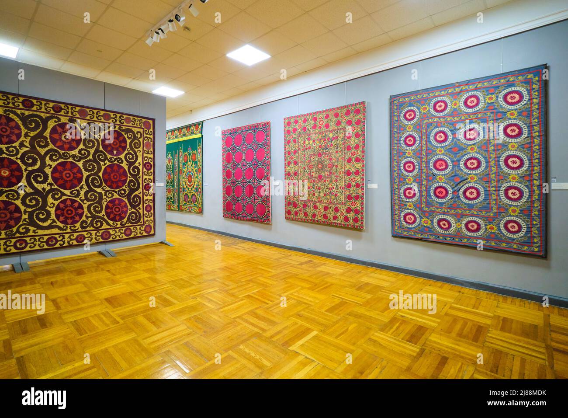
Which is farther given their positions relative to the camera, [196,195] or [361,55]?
[196,195]

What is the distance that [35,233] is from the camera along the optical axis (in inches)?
146

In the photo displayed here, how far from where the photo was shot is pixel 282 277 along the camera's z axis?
334 cm

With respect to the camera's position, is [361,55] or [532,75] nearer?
[532,75]

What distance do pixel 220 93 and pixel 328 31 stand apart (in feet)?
9.53

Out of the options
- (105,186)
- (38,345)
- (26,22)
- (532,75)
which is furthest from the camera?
(105,186)

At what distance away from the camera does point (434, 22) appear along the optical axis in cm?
308

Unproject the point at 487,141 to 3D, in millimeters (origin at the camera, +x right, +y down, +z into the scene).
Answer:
(2070, -686, 2828)

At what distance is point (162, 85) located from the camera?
202 inches

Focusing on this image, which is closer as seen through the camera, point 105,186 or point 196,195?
point 105,186

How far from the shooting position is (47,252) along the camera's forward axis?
3811mm

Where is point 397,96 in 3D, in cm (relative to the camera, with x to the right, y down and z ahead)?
(141, -139, 345)

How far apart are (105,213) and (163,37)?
2.69m

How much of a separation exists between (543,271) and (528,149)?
45.5 inches

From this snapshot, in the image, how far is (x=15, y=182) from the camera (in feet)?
11.6

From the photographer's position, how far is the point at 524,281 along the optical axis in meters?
2.71

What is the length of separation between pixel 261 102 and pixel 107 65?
8.13 ft

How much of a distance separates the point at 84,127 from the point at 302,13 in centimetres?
343

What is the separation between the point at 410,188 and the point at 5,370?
3.79 meters

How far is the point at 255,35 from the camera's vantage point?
3396mm

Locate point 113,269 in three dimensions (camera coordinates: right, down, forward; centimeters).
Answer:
(-222, 79, 363)

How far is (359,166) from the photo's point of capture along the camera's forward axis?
12.6 feet

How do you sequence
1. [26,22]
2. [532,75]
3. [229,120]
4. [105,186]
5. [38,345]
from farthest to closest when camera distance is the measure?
[229,120] → [105,186] → [26,22] → [532,75] → [38,345]
